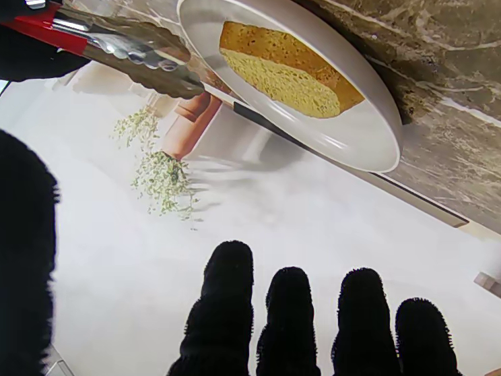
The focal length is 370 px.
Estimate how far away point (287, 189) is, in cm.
69.7
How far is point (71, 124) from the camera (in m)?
0.908
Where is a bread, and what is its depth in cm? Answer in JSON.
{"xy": [272, 60], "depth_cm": 31.8}
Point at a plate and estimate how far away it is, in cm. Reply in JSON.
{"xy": [355, 137], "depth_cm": 38.4}
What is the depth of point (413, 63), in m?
0.258
